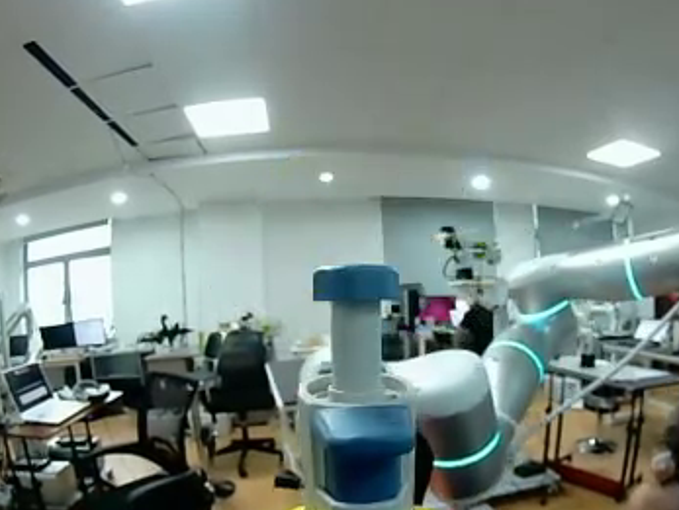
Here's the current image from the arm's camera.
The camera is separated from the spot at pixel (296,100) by ten feet.
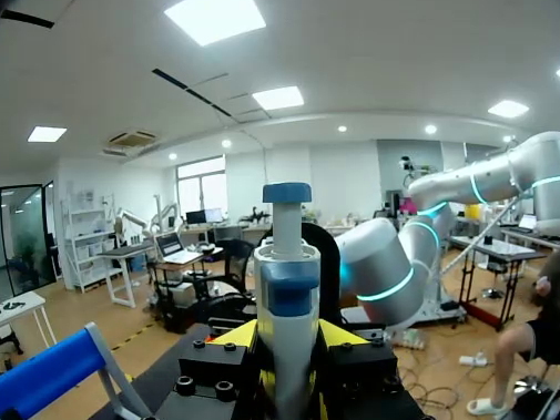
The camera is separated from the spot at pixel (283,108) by eleven feet.
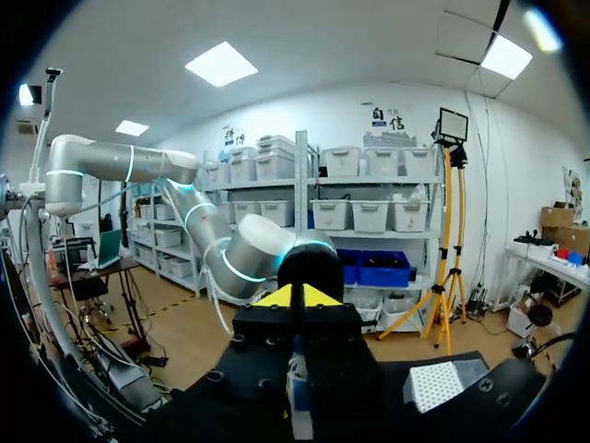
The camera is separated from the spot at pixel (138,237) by nine feet.
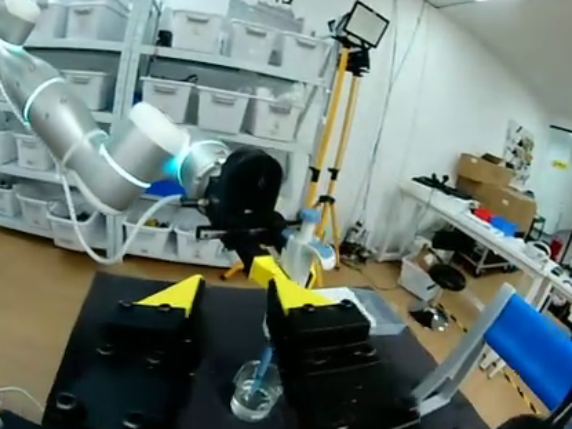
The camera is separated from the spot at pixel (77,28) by four feet.
